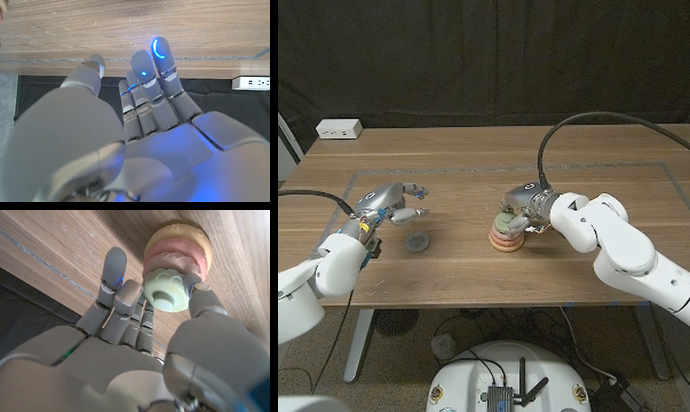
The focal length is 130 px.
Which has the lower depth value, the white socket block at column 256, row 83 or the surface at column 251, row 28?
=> the surface at column 251, row 28
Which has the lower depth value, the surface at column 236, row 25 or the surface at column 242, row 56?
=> the surface at column 236, row 25
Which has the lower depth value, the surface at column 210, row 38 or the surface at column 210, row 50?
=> the surface at column 210, row 38
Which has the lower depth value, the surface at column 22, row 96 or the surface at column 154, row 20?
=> the surface at column 154, row 20
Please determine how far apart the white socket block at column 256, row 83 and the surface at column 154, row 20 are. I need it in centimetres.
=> 51.9 centimetres
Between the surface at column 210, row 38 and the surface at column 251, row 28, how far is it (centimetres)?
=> 6.5 centimetres
